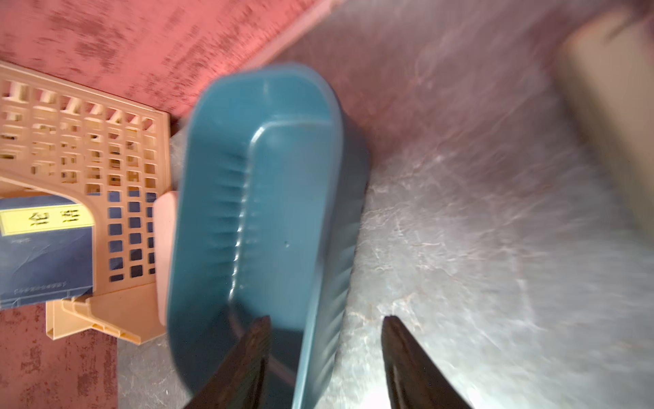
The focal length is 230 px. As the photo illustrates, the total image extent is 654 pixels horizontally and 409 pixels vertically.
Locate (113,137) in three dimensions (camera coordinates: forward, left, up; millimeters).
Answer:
(327, 299, 83)

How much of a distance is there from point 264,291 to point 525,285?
0.21 metres

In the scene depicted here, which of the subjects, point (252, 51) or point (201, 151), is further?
point (252, 51)

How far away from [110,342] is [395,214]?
0.72 m

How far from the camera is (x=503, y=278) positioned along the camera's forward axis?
13.3 centimetres

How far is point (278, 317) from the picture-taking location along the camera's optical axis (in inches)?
8.60

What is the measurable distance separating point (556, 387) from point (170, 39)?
41.1 centimetres

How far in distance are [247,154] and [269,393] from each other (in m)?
0.22

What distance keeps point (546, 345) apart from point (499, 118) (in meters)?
0.12

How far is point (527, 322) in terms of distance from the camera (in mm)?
127

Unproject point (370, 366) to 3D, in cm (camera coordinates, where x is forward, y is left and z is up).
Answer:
(17.3, -3.6, -11.7)

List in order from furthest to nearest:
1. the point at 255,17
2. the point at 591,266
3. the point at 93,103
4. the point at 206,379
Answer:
1. the point at 93,103
2. the point at 255,17
3. the point at 206,379
4. the point at 591,266

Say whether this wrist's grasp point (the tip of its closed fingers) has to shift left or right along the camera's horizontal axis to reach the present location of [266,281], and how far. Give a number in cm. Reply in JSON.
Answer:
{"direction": "left", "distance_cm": 5.7}

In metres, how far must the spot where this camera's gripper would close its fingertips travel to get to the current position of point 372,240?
0.09

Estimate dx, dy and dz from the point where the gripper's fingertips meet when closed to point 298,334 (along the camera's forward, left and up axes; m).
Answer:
(0.109, 0.022, -0.061)

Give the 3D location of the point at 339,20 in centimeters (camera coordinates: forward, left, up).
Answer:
(20.4, -1.5, 14.8)

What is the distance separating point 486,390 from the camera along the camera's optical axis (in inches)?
5.33

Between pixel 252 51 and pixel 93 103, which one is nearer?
pixel 252 51

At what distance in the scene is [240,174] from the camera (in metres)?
0.25

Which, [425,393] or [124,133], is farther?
[124,133]

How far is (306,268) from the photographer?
20.6 cm

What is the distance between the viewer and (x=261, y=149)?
0.25m

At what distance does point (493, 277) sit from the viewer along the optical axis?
5.34 inches

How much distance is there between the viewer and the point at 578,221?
117 mm

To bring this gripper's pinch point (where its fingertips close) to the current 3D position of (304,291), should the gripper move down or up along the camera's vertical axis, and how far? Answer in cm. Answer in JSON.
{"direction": "down", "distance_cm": 2.5}

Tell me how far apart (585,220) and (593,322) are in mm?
47

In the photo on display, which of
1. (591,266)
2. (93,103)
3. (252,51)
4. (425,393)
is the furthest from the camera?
(93,103)
